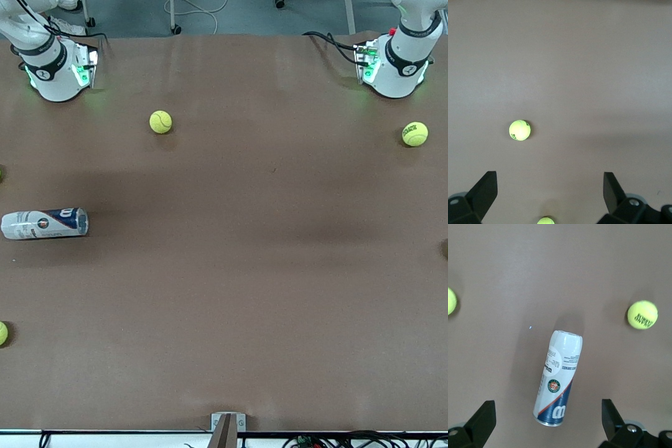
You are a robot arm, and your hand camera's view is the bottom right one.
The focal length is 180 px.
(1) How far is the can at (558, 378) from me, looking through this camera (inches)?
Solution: 15.6
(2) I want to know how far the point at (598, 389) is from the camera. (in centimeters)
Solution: 49.1
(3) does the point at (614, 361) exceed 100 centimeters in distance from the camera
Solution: no
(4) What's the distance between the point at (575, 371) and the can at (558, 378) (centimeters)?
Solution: 9.0
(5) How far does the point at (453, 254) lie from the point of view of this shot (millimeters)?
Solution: 387
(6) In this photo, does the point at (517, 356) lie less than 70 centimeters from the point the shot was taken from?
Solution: yes
